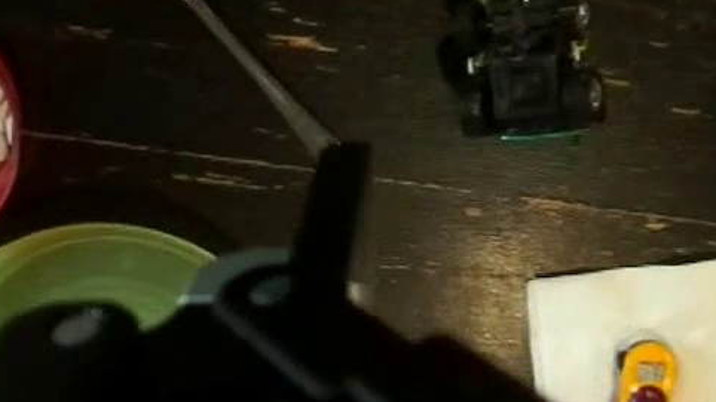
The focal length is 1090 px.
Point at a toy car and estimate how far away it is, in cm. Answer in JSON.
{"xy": [528, 85], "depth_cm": 48.7}
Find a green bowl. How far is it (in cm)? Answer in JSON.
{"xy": [79, 263], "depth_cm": 53.2}
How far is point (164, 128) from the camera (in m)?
0.523
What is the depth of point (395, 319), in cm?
55.7
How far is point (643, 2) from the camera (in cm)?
52.8
